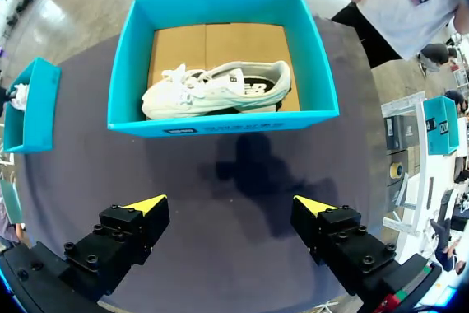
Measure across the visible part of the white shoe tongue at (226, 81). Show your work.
Actual size ≈ 5.9 cm
Edge pixels: (208, 81), (243, 81)
Apparent size = 243 - 208 = 35 px
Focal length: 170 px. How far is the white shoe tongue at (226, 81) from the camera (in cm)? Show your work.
Distance from the camera = focal length * actual size / apparent size = 170 * 5.9 / 35 = 28.7 cm
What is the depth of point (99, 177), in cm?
34.7
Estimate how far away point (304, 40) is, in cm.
30.2
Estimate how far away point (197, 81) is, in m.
0.278
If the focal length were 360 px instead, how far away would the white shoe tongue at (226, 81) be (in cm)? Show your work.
Distance from the camera = focal length * actual size / apparent size = 360 * 5.9 / 35 = 60.7 cm
